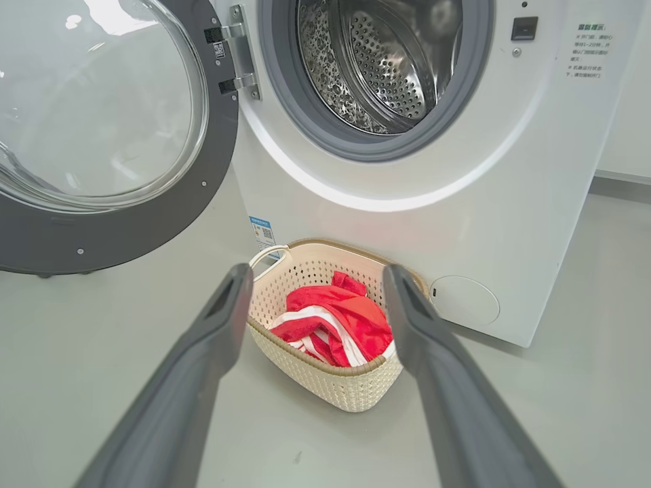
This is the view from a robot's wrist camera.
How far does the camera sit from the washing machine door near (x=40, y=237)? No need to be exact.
Its depth is about 35 centimeters.
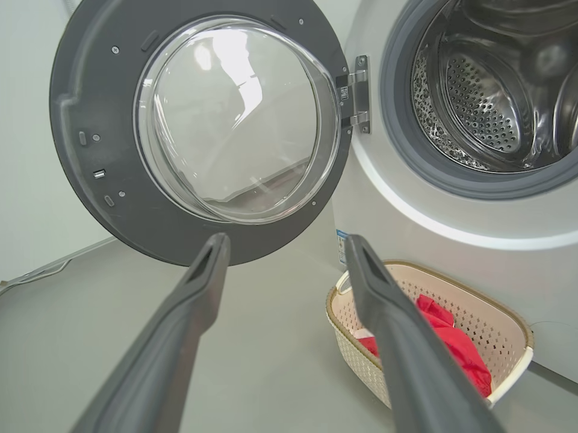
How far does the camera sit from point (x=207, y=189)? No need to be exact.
Its depth is about 36 centimeters.
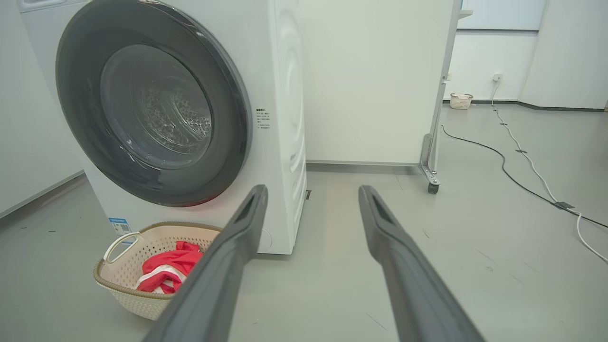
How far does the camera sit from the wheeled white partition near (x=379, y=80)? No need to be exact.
Its depth is about 91 centimeters.
